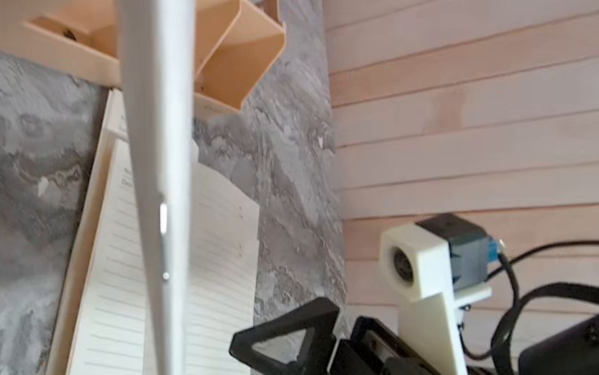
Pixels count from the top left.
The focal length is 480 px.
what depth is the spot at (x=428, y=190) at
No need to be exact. Depth: 83 cm.
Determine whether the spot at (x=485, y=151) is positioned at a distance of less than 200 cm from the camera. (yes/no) yes
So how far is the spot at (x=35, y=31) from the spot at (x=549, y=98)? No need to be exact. About 72 cm, straight-line.
